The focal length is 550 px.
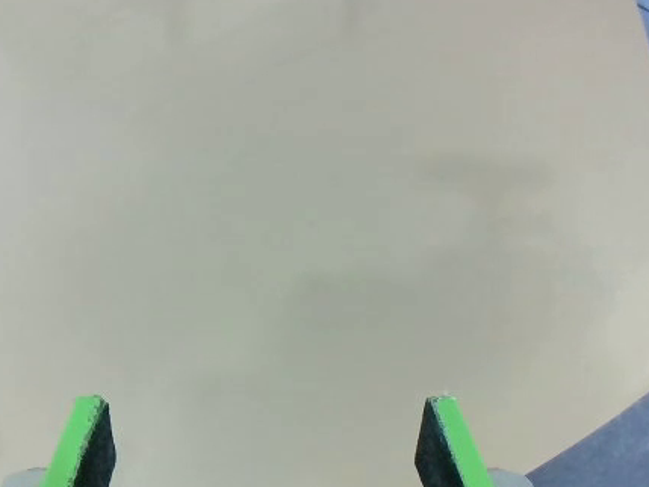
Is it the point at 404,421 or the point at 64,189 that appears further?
the point at 404,421

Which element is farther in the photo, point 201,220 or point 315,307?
point 315,307

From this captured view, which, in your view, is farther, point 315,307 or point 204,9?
point 315,307

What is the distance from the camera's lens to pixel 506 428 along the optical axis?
38.4cm

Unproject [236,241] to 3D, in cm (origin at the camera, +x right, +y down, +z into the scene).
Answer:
(-5.1, -0.2, 31.3)

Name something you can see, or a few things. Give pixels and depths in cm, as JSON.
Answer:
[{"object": "bare table", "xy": [238, 179], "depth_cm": 30.7}]

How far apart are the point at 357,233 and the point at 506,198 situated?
0.346 ft

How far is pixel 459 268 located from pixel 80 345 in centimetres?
24.3

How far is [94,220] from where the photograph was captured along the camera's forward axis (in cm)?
29.1

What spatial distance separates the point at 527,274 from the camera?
36.4 cm

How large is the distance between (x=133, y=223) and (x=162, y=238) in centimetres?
1.9

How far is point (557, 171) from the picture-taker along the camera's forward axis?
35.5 centimetres

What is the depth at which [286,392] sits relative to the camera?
0.337 meters

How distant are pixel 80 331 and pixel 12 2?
202mm

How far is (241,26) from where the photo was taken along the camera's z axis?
0.957ft

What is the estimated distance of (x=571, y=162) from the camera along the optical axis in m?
0.357

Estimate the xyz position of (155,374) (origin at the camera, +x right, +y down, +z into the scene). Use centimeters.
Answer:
(-10.3, 8.0, 31.5)

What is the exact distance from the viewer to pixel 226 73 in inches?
11.59
